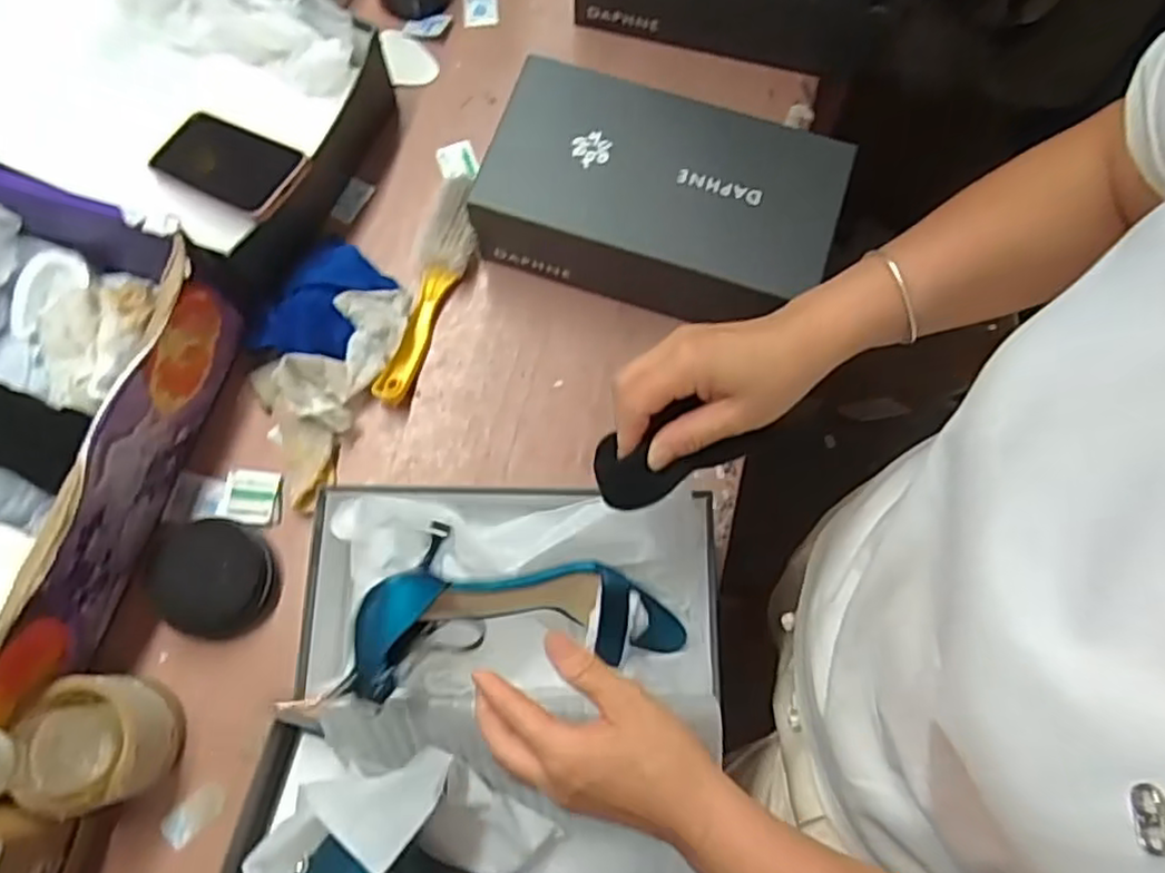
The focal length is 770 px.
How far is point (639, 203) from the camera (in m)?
0.629
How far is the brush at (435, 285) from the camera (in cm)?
70.5
